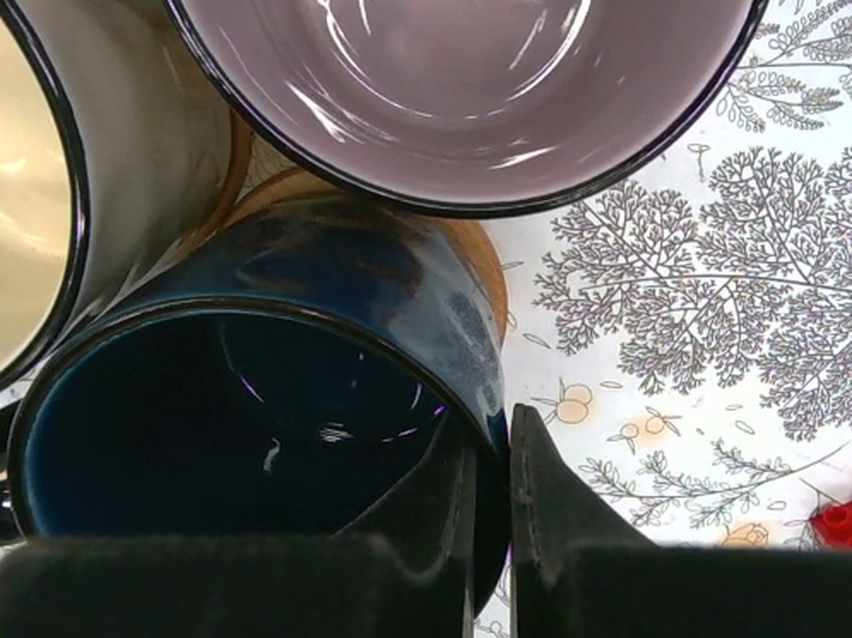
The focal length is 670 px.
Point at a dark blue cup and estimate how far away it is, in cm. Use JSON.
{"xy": [260, 390], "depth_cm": 18.6}
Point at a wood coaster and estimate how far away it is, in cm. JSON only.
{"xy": [474, 231], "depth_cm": 19.4}
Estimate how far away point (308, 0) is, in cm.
15.9
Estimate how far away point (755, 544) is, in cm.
26.0
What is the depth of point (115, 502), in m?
0.14
